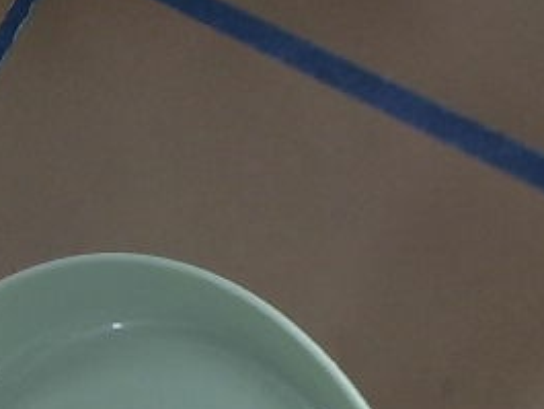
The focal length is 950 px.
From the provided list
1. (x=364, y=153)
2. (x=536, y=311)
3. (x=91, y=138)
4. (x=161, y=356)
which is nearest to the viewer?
(x=161, y=356)

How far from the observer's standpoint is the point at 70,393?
23.0cm

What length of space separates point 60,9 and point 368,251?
0.150 meters

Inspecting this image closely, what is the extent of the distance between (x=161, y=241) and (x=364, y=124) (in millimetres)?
77

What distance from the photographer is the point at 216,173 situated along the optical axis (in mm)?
320

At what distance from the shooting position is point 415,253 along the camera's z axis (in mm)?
287

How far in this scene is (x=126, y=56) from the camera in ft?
1.129

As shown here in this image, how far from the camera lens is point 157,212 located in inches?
12.79

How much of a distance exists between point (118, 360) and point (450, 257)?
10.6 cm

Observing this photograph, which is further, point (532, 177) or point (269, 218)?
point (269, 218)

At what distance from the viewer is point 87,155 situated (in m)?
0.341

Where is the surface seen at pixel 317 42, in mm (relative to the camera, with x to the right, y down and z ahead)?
(15, -54, 317)

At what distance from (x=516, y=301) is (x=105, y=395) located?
11.9 centimetres

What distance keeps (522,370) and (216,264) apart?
0.104 metres

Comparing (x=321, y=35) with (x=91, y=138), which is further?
(x=91, y=138)

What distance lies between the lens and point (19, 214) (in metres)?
0.346

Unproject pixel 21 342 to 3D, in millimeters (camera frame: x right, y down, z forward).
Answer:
(-58, 32, 235)

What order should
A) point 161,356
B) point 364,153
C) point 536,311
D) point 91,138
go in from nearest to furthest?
point 161,356 → point 536,311 → point 364,153 → point 91,138

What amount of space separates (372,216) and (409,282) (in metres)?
0.024

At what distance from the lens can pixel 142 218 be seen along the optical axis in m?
0.326

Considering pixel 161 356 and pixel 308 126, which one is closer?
pixel 161 356

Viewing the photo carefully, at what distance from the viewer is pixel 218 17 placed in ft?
1.088

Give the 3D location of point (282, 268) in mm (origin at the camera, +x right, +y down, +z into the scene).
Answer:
(3, 20, 303)
